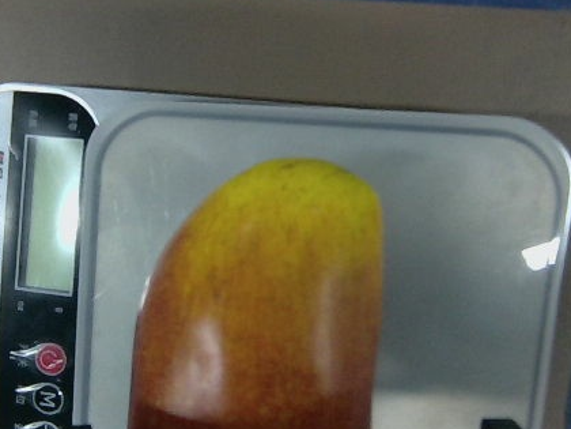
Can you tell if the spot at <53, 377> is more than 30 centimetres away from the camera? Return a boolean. False
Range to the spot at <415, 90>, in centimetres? About 22.6 centimetres
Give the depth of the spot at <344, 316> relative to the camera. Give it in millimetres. About 160 millimetres
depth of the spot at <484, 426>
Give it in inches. About 5.8 inches
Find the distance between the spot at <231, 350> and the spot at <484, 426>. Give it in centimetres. About 6.0 centimetres
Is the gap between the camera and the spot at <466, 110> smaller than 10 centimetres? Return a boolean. False
